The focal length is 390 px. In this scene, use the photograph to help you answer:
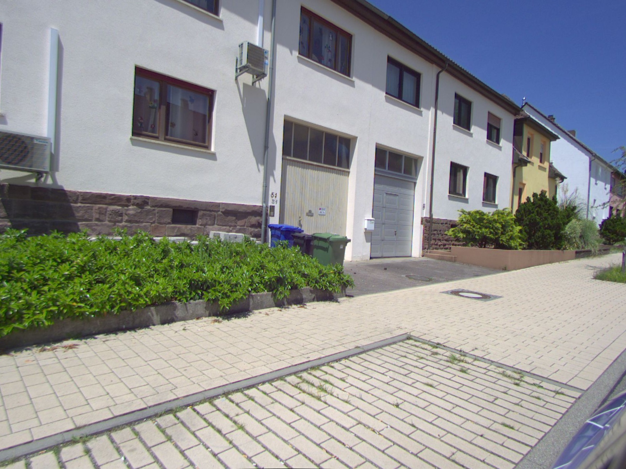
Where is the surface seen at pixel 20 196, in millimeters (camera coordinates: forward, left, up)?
(5888, 4670, 587)

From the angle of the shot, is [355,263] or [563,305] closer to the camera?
[563,305]

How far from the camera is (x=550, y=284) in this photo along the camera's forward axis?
33.7 ft

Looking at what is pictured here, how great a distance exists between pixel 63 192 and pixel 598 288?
1207cm

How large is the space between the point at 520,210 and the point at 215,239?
567 inches

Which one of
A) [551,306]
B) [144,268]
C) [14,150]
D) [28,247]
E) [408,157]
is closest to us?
[28,247]

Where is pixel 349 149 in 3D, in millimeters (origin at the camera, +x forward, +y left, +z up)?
(12083, -1128, 2539)

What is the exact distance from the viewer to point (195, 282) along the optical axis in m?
5.23

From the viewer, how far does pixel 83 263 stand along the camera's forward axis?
177 inches

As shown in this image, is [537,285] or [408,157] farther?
[408,157]

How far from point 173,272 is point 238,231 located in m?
3.77

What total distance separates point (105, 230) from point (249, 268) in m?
2.90

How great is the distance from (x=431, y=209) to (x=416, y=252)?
5.58 ft

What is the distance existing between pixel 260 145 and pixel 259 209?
4.86 ft

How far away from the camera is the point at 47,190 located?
6144 mm

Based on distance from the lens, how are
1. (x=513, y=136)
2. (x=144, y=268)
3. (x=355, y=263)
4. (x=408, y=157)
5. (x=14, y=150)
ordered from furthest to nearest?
(x=513, y=136) → (x=408, y=157) → (x=355, y=263) → (x=14, y=150) → (x=144, y=268)

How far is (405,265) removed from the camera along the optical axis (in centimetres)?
1185

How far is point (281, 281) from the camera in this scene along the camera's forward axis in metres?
6.21

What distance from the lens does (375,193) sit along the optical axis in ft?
43.1

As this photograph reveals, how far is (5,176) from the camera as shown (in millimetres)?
5800

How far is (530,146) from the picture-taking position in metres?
23.0

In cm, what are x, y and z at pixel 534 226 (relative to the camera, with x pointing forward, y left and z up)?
(1716, -936, 36)

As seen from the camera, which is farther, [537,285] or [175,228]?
[537,285]
